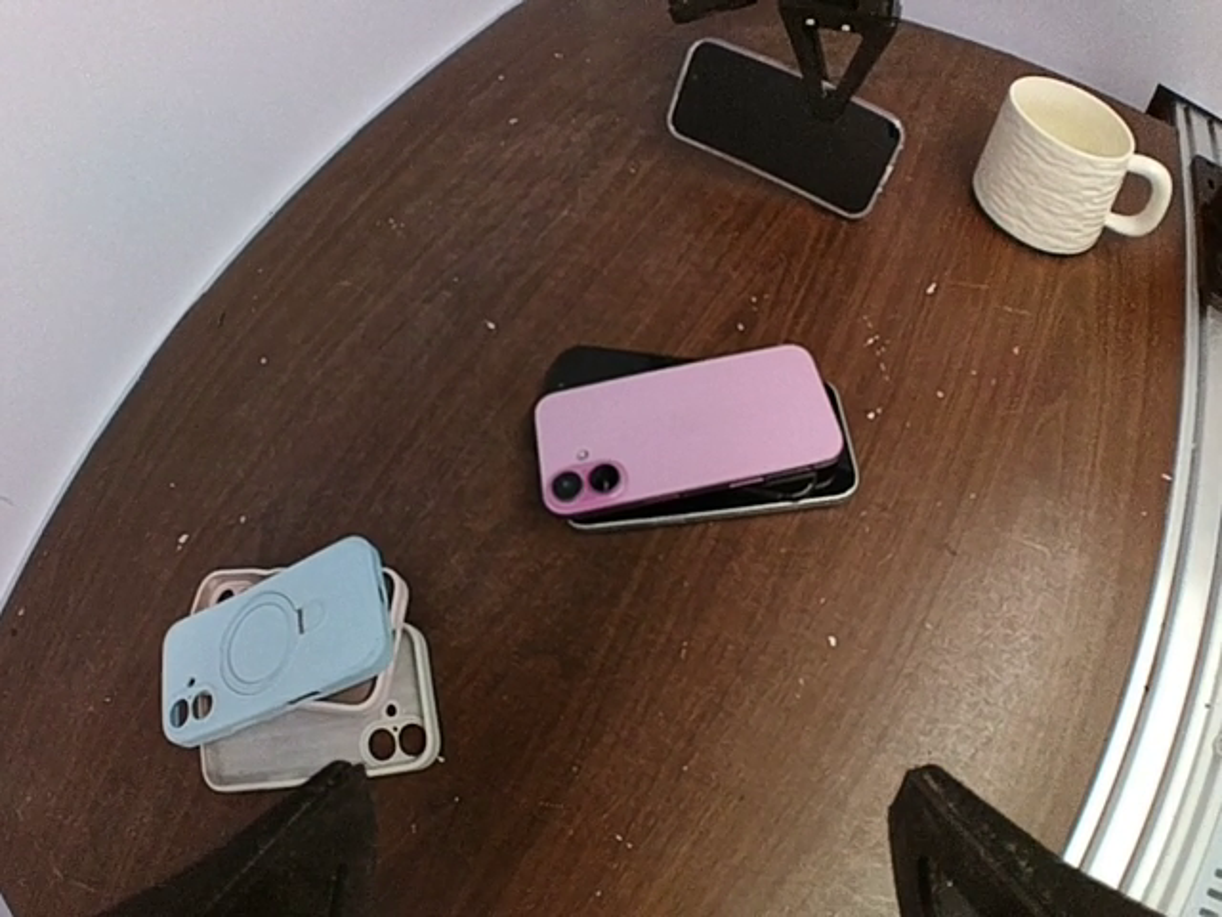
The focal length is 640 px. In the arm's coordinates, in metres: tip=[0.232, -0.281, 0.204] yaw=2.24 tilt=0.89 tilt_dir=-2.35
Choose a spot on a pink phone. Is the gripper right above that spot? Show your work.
Pink phone: pixel (722, 421)
Where the gripper would land: (698, 786)
Gap right in the picture ≈ 0.018 m
Gap up in the picture ≈ 0.167 m
Picture right, in the arm's axes = (cos(yaw), sin(yaw)) = (cos(2.24), sin(2.24)) = (-0.620, 0.784)
Picture up, in the arm's axes = (-sin(yaw), cos(yaw)) = (-0.784, -0.620)
Move = gap right × picture right + gap up × picture up = 0.018 × (-0.620, 0.784) + 0.167 × (-0.784, -0.620) = (-0.142, -0.089) m
Target = tip + move = (0.232, -0.281) + (-0.142, -0.089) = (0.090, -0.370) m
Distance to move = √((-0.142)² + (-0.089)²) = 0.168 m
Lined up (within 0.02 m)? 0.168 ≥ 0.02, so no
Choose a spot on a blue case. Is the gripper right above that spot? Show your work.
Blue case: pixel (298, 639)
Where the gripper would land: (698, 786)
Gap right in the picture ≈ -0.187 m
Gap up in the picture ≈ 0.059 m
Picture right, in the arm's axes = (cos(yaw), sin(yaw)) = (cos(2.24), sin(2.24)) = (-0.620, 0.784)
Picture up, in the arm's axes = (-sin(yaw), cos(yaw)) = (-0.784, -0.620)
Move = gap right × picture right + gap up × picture up = -0.187 × (-0.620, 0.784) + 0.059 × (-0.784, -0.620) = (0.070, -0.183) m
Target = tip + move = (0.232, -0.281) + (0.070, -0.183) = (0.302, -0.464) m
Distance to move = √(0.070² + (-0.183)²) = 0.196 m
Lined up (within 0.02 m)? 0.196 ≥ 0.02, so no
